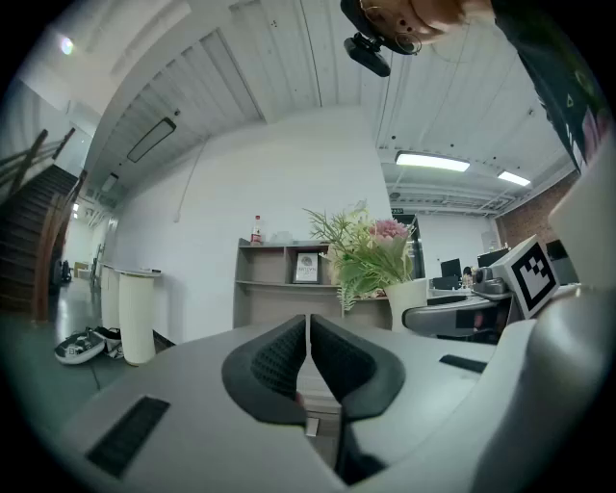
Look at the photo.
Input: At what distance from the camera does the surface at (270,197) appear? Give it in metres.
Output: about 0.49 m
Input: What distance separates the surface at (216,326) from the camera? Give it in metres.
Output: about 0.41 m
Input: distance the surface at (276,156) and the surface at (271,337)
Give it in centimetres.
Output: about 61 cm
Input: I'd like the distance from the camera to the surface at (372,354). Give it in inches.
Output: about 2 in
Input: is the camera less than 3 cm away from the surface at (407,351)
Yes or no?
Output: no
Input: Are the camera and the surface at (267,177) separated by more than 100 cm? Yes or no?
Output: no
